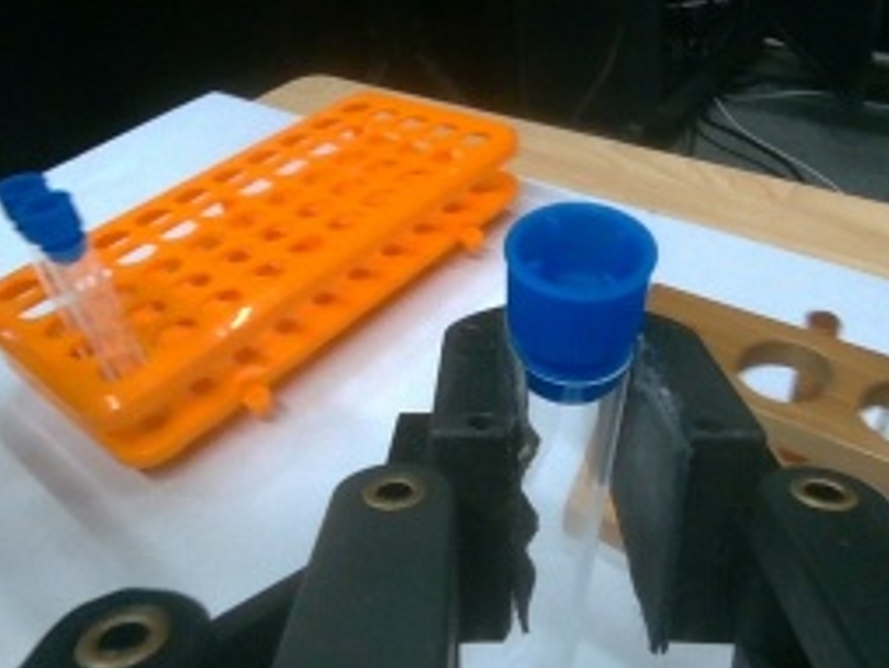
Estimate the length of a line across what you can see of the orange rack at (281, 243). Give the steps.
Real span ≈ 23.6 cm
Edges: (44, 392), (514, 142)
Span in the image = sqrt((514 - 44)^2 + (392 - 142)^2) = 532 px
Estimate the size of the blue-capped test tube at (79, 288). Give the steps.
Real span ≈ 7.3 cm
Edges: (23, 176), (122, 374)
Span in the image = sqrt((122 - 23)^2 + (374 - 176)^2) = 221 px
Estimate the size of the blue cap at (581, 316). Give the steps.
Real span ≈ 2.0 cm
Edges: (581, 204), (581, 400)
Span in the image = 400 - 204 = 196 px
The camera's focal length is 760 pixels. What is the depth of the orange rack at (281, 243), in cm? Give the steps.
Depth = focal length * real span / span in the image = 760 * 23.6 / 532 = 33.7 cm
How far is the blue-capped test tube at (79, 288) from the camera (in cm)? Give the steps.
Depth = focal length * real span / span in the image = 760 * 7.3 / 221 = 25.1 cm
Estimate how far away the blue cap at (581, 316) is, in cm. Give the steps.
Depth = focal length * real span / span in the image = 760 * 2.0 / 196 = 7.8 cm
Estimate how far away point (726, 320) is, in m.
0.201
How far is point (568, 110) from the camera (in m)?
1.625
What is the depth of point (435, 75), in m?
1.626
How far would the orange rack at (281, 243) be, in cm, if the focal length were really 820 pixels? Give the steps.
Depth = focal length * real span / span in the image = 820 * 23.6 / 532 = 36.4 cm
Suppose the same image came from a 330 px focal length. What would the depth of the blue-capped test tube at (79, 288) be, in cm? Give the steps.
Depth = focal length * real span / span in the image = 330 * 7.3 / 221 = 10.9 cm
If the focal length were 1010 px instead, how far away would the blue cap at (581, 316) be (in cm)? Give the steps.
Depth = focal length * real span / span in the image = 1010 * 2.0 / 196 = 10.3 cm
